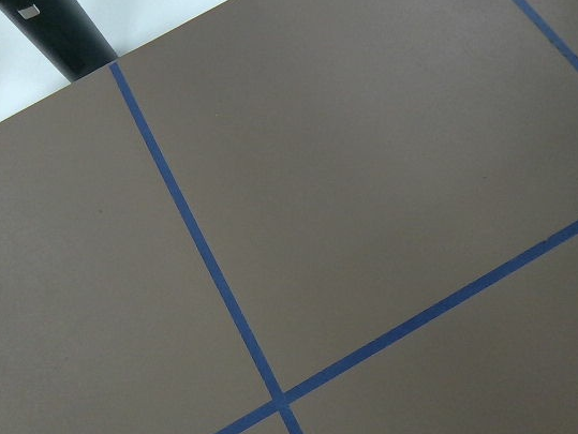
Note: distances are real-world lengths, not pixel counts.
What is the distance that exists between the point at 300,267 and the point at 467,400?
0.583 ft

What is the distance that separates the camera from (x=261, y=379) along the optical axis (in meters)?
0.429

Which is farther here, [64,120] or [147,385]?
[64,120]

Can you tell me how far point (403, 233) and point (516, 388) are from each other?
157 mm

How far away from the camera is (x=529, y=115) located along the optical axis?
470 millimetres

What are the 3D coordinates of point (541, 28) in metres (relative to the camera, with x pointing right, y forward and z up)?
(0.253, 0.496, 0.190)

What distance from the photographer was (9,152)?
1.762 ft

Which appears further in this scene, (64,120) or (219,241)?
(64,120)

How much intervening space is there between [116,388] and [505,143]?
1.378 ft

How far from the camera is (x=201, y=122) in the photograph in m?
0.516

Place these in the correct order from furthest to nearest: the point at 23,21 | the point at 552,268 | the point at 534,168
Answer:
1. the point at 23,21
2. the point at 534,168
3. the point at 552,268

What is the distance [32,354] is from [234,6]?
1.348ft

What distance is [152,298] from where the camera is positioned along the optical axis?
46.5 centimetres

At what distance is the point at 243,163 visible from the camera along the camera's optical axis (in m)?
0.496

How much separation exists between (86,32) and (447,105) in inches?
16.31

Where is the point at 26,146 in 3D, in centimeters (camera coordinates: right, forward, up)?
(-27.9, 53.7, 7.5)

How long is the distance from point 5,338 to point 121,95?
0.267 metres

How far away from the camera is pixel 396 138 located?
1.579 ft

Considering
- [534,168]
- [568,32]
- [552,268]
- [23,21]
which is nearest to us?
[552,268]

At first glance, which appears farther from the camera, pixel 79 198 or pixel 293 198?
pixel 79 198

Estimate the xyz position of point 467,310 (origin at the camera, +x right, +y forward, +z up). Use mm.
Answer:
(152, 423, -80)

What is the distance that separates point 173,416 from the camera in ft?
1.409

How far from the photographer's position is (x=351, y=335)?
1.409 ft
